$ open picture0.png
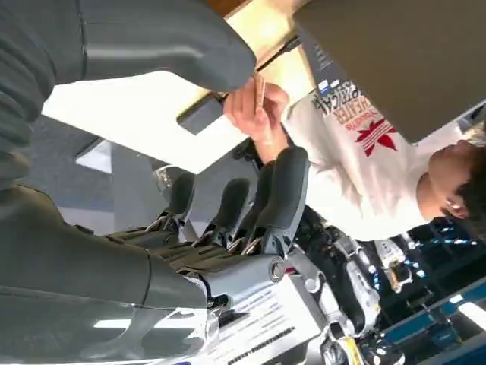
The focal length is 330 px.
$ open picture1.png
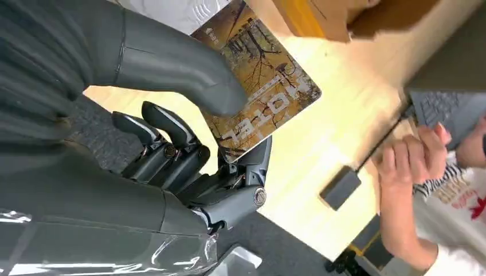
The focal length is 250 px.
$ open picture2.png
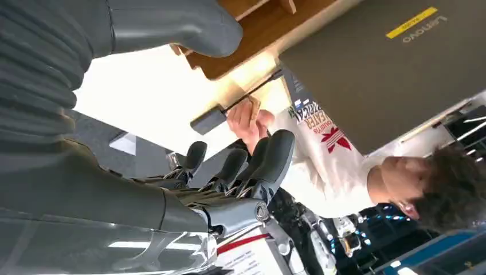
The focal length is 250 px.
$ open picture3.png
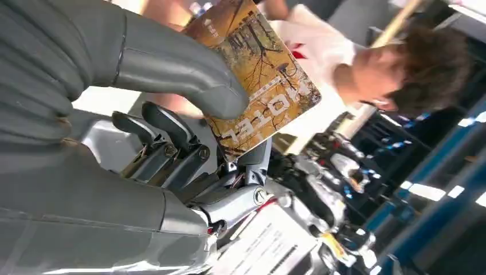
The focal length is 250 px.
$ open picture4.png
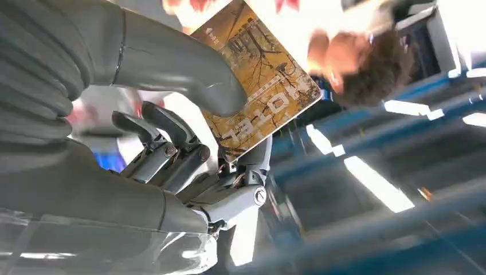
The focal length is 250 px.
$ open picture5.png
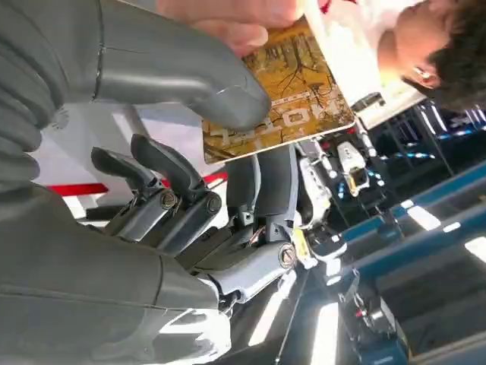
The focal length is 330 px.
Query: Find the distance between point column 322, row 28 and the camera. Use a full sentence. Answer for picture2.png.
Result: Measured from the camera, point column 322, row 28 is 43.9 cm away.
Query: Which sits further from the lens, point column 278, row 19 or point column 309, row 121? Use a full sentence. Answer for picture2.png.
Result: Checking point column 309, row 121 against point column 278, row 19, the farther from the camera turns out to be point column 309, row 121.
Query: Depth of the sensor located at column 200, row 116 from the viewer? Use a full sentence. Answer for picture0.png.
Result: Relative to the camera, the sensor located at column 200, row 116 sits at a depth of 50.4 cm.
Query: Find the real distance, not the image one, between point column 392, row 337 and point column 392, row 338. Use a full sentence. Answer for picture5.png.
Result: The vector from point column 392, row 337 to point column 392, row 338 has a length of 0.9 cm.
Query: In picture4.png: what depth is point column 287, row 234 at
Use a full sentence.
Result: Relative to the camera, point column 287, row 234 sits at a depth of 221.1 cm.
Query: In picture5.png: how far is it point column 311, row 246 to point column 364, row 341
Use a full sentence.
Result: From point column 311, row 246 to point column 364, row 341 it is 64.6 cm.
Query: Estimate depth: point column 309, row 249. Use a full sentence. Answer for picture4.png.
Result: Measured from the camera, point column 309, row 249 is 220.0 cm away.
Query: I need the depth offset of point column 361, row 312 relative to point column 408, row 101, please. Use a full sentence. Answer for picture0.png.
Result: Along the viewing axis, point column 361, row 312 lies beyond point column 408, row 101 by 153.3 cm.
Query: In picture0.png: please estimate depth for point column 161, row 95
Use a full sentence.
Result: Point column 161, row 95 has a depth from the camera of 44.9 cm.
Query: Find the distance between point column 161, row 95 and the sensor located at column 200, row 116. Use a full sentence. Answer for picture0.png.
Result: The distance separating point column 161, row 95 and the sensor located at column 200, row 116 is roughly 7.4 cm.
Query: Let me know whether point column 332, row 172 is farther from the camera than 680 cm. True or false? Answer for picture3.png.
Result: False.
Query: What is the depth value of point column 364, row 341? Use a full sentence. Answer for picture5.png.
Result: In camera coordinates, point column 364, row 341 has a depth of 192.0 cm.
